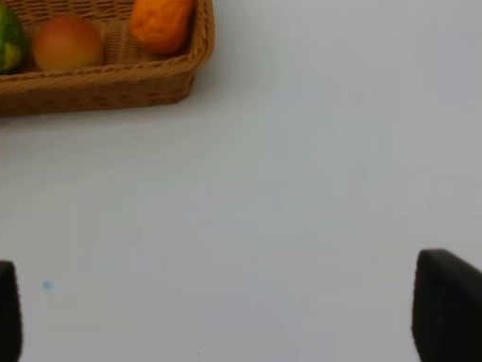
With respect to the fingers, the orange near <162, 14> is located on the left.
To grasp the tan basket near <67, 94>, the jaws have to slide left.
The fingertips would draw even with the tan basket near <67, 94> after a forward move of 39.7cm.
